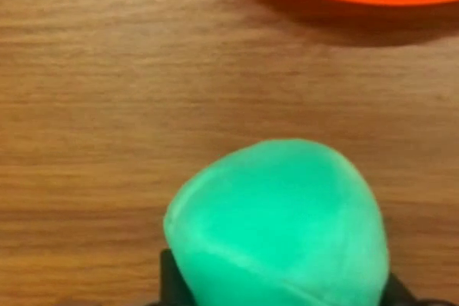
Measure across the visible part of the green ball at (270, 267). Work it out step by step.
Physical size ≈ 5.3 cm
Endpoints: (196, 303), (381, 214)
Size in pixels = √((381 - 196)² + (303 - 214)²) = 205 px
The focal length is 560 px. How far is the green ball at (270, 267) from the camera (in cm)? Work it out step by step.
Depth = focal length × physical size / size in pixels = 560 × 5.3 / 205 = 14.5 cm
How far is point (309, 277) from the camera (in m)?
0.132
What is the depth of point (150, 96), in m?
0.206
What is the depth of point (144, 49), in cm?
20.4
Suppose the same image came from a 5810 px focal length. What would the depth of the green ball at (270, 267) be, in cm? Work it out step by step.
Depth = focal length × physical size / size in pixels = 5810 × 5.3 / 205 = 150.2 cm
